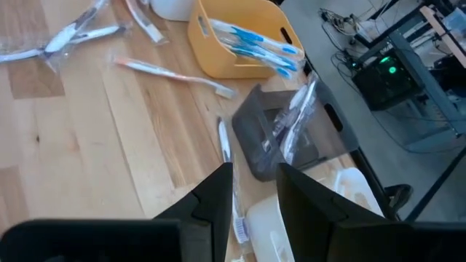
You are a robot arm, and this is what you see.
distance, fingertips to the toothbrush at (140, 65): 29.1 cm
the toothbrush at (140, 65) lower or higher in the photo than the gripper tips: higher
